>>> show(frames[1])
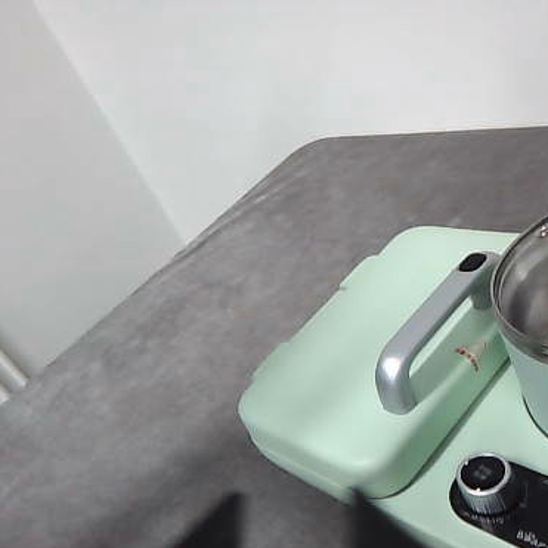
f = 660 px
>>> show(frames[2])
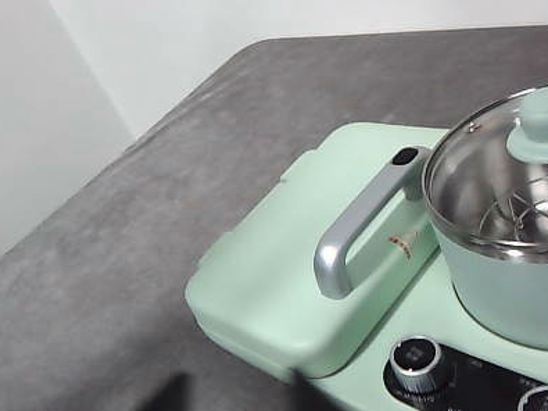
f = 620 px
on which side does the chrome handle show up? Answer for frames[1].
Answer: right
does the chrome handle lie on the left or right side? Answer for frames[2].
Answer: right
